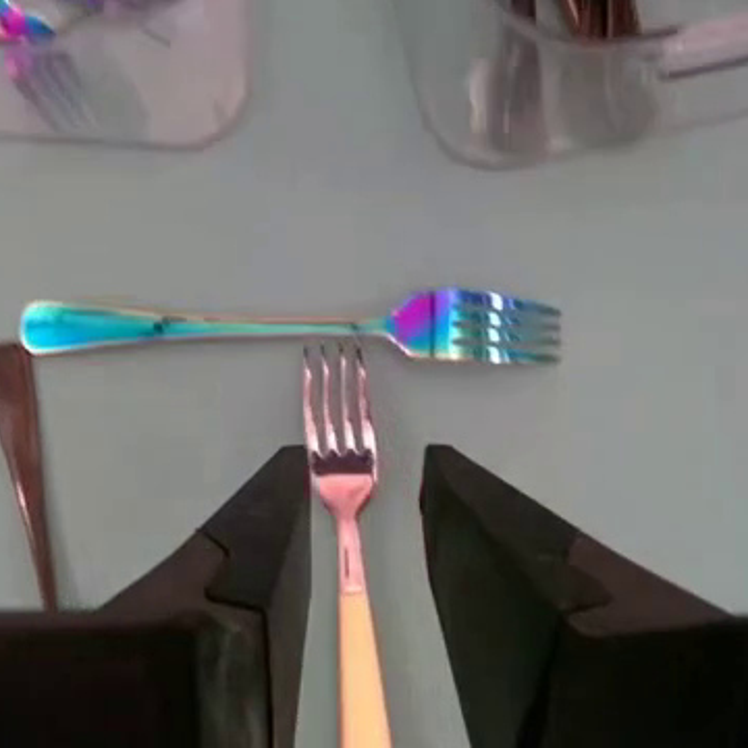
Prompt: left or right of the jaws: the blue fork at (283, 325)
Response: left

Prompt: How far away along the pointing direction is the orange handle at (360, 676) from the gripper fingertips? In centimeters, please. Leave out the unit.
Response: 9.2

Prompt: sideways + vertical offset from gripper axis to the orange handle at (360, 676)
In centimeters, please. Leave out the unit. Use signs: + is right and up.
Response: (1.2, -13.0)

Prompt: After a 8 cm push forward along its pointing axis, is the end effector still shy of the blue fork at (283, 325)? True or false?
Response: True

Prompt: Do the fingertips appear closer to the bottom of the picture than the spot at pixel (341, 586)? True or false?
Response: False

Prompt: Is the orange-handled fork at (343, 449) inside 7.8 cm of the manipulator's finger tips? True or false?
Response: False

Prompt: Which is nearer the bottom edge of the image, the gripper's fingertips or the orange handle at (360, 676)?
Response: The orange handle at (360, 676)

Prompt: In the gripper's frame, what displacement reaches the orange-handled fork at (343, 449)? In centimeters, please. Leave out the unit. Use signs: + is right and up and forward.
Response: (0.6, -5.9, 12.9)

